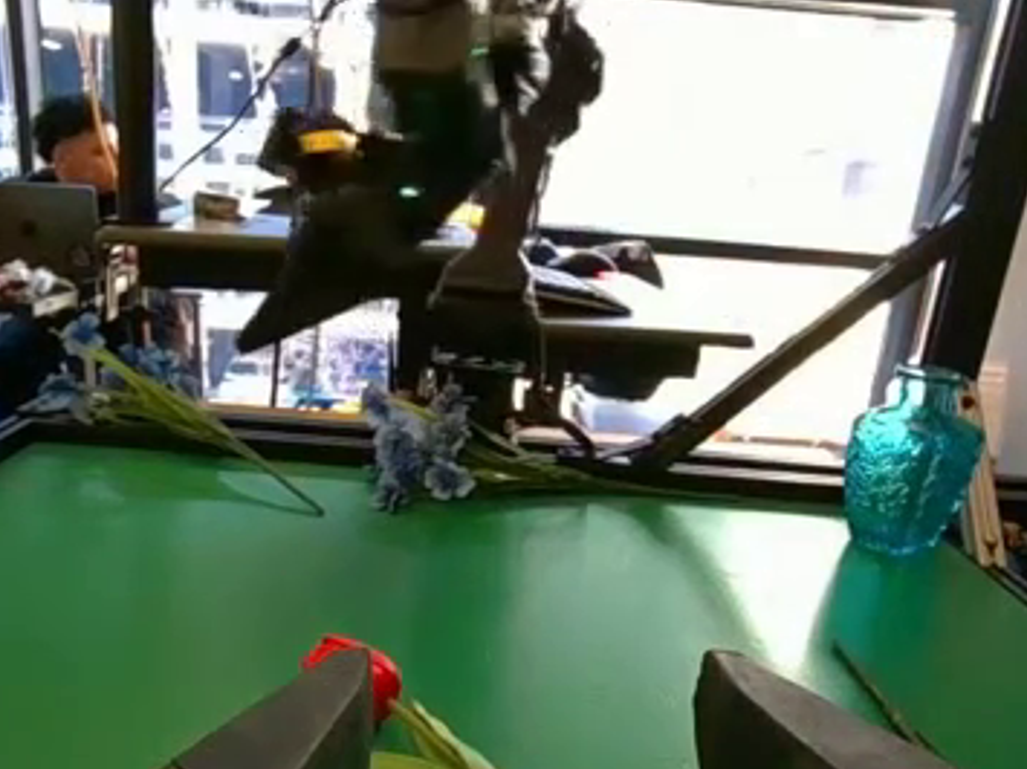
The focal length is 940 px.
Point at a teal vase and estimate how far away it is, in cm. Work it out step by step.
Position in the image: (915, 449)
Opposite edges: (881, 549), (940, 371)
Apparent span = √((940 - 881)² + (549 - 371)²) = 188 px
Physical span ≈ 13.3 cm
Distance = focal length × physical span / apparent span = 940 × 13.3 / 188 = 66.5 cm
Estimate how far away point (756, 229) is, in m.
3.484
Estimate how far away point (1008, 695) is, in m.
0.501
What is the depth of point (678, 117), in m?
3.354
